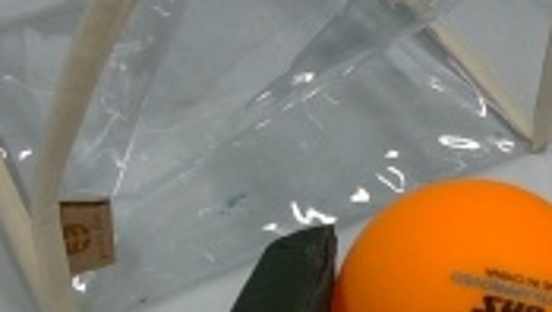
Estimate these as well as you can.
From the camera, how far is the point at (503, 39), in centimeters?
About 40.7 cm.

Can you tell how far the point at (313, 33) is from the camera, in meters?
About 0.411 m.

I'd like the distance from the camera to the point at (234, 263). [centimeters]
About 30.3 cm.

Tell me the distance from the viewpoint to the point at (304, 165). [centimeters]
About 34.1 cm.

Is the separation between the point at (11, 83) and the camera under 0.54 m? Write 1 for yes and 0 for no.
1

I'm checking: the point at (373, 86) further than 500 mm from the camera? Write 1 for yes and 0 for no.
0

